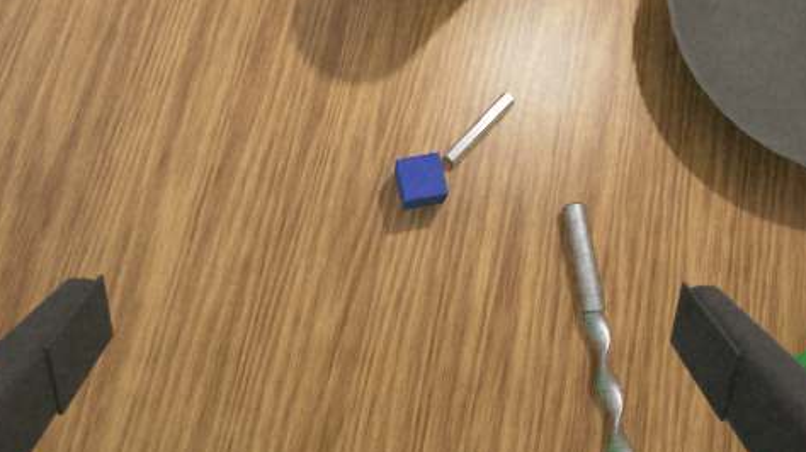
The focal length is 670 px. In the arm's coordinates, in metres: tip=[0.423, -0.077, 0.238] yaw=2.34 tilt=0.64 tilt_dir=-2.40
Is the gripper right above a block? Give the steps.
Block: pixel (420, 180)
Where the gripper would land if lowered straight down: (379, 334)
Offset right in the image ~ 0.018 m
Offset up in the image ~ 0.069 m
Image right, in the arm's axes = (cos(yaw), sin(yaw)) = (cos(2.34), sin(2.34)) = (-0.696, 0.718)
Image up, in the arm's axes = (-sin(yaw), cos(yaw)) = (-0.718, -0.696)
Move = offset right * image right + offset up * image up = 0.018 * (-0.696, 0.718) + 0.069 * (-0.718, -0.696) = (-0.062, -0.035) m
Target = tip + move = (0.423, -0.077) + (-0.062, -0.035) = (0.361, -0.112) m
Length of the move = sqrt((-0.062)**2 + (-0.035)**2) = 0.071 m
Lined up (within 0.02 m)? 0.071 >= 0.02, so no
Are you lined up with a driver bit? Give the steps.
Driver bit: pixel (478, 128)
Where the gripper would land if lowered straight down: (379, 334)
Offset right in the image ~ 0.049 m
Offset up in the image ~ 0.101 m
Image right, in the arm's axes = (cos(yaw), sin(yaw)) = (cos(2.34), sin(2.34)) = (-0.696, 0.718)
Image up, in the arm's axes = (-sin(yaw), cos(yaw)) = (-0.718, -0.696)
Move = offset right * image right + offset up * image up = 0.049 * (-0.696, 0.718) + 0.101 * (-0.718, -0.696) = (-0.107, -0.035) m
Target = tip + move = (0.423, -0.077) + (-0.107, -0.035) = (0.316, -0.112) m
Length of the move = sqrt((-0.107)**2 + (-0.035)**2) = 0.113 m
Lined up (within 0.02 m)? 0.113 >= 0.02, so no
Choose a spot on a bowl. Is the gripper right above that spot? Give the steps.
Bowl: pixel (762, 2)
Where the gripper would land if lowered straight down: (379, 334)
Offset right in the image ~ 0.205 m
Offset up in the image ~ 0.176 m
Image right, in the arm's axes = (cos(yaw), sin(yaw)) = (cos(2.34), sin(2.34)) = (-0.696, 0.718)
Image up, in the arm's axes = (-sin(yaw), cos(yaw)) = (-0.718, -0.696)
Move = offset right * image right + offset up * image up = 0.205 * (-0.696, 0.718) + 0.176 * (-0.718, -0.696) = (-0.269, 0.025) m
Target = tip + move = (0.423, -0.077) + (-0.269, 0.025) = (0.154, -0.052) m
Length of the move = sqrt((-0.269)**2 + 0.025**2) = 0.270 m
Lined up (within 0.02 m)? 0.270 >= 0.02, so no
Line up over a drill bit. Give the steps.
Drill bit: pixel (595, 323)
Where the gripper would land if lowered straight down: (379, 334)
Offset right in the image ~ 0.101 m
Offset up in the image ~ 0.005 m
Image right, in the arm's axes = (cos(yaw), sin(yaw)) = (cos(2.34), sin(2.34)) = (-0.696, 0.718)
Image up, in the arm's axes = (-sin(yaw), cos(yaw)) = (-0.718, -0.696)
Move = offset right * image right + offset up * image up = 0.101 * (-0.696, 0.718) + 0.005 * (-0.718, -0.696) = (-0.074, 0.069) m
Target = tip + move = (0.423, -0.077) + (-0.074, 0.069) = (0.349, -0.008) m
Length of the move = sqrt((-0.074)**2 + 0.069**2) = 0.101 m
Already lined up (within 0.02 m)? 0.101 >= 0.02, so no
